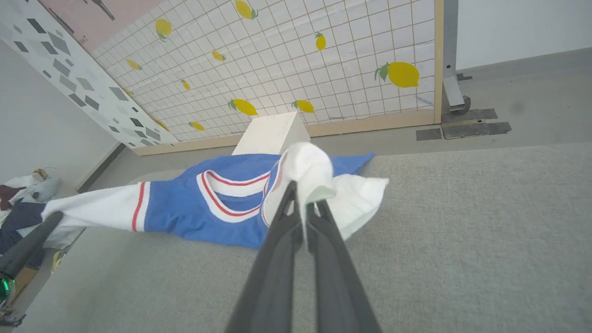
Question: please estimate depth for the white box near <272, 133>
Tell me briefly.
Answer: That's 32.8 inches.

Question: Distance from camera to pixel <327, 68>: does it exceed 21 inches? True or false?
Answer: True.

Question: What's the length of the vector from the white box near <272, 133> to pixel <502, 23>? Tell me briefly.
Answer: I'd say 30.1 inches.

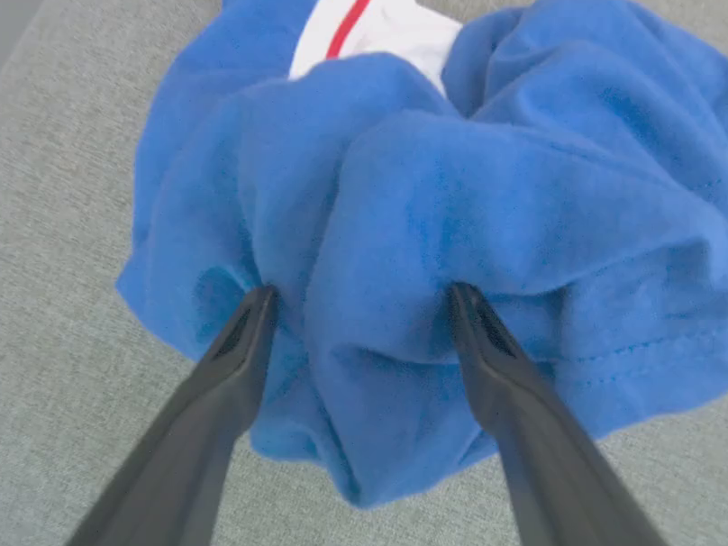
Question: please estimate depth for pixel <176, 358>
Tell me briefly.
Answer: That's 6.0 inches.

Question: Distance from camera to pixel <518, 373>: does it exceed 2.2 inches? True or false?
Answer: True.

Question: What's the length of the vector from pixel <505, 54> to pixel <523, 35>? Tell me briefly.
Answer: I'd say 0.3 inches.

